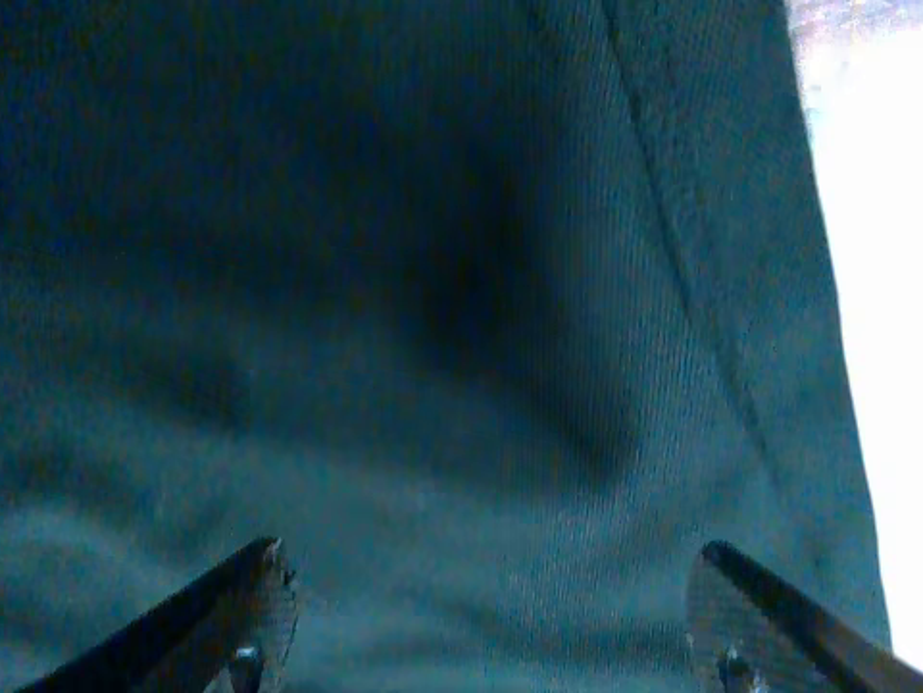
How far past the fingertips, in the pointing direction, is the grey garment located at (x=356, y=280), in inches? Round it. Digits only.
1

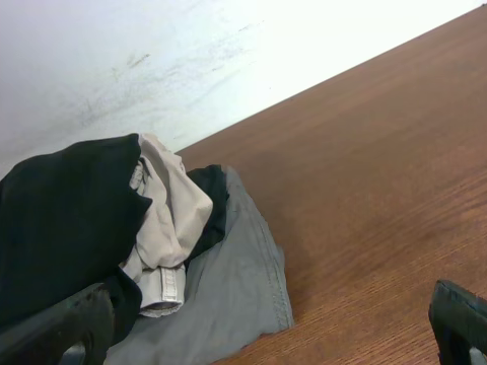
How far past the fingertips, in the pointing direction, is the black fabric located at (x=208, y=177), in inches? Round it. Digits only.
11

